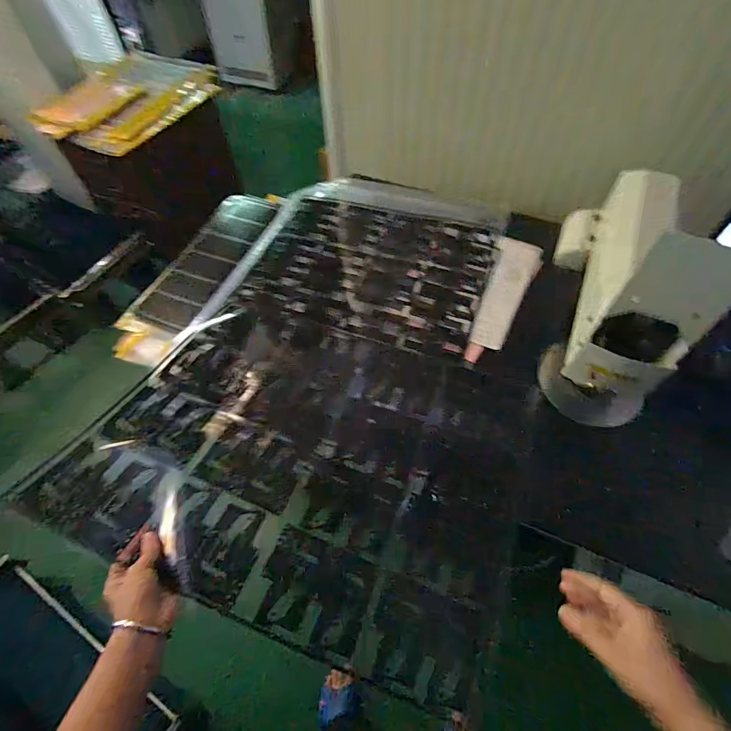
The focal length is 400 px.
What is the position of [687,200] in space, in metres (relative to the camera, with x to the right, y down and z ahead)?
(0.763, -0.390, 0.966)

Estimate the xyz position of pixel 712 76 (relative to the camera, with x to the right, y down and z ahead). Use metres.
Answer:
(0.709, -0.587, 0.841)

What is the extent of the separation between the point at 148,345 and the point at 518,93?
3.872 ft

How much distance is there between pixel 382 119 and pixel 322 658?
4.026 feet

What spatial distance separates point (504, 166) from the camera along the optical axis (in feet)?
3.565

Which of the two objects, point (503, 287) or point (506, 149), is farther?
point (506, 149)

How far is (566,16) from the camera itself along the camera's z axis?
2.886 feet

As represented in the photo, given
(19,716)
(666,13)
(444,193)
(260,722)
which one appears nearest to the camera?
(260,722)

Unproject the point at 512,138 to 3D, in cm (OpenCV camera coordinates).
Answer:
(37.4, -57.5, 104.3)

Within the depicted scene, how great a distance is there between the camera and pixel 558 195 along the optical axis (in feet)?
3.551

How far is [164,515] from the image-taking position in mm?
514

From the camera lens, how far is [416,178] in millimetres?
1204

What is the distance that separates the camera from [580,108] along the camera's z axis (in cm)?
98.5

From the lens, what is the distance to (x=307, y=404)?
0.697m

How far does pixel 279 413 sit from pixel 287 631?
1.063ft

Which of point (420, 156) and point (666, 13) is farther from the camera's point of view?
point (420, 156)

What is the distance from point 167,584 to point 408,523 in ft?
1.071

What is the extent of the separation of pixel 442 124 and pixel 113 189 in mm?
1674

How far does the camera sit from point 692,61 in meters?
0.848

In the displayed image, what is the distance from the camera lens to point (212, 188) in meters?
2.343

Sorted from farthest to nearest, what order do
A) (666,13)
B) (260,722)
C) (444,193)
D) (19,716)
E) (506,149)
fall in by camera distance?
(444,193)
(506,149)
(666,13)
(19,716)
(260,722)

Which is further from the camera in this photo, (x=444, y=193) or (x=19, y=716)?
(x=444, y=193)

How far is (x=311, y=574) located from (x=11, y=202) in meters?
2.535
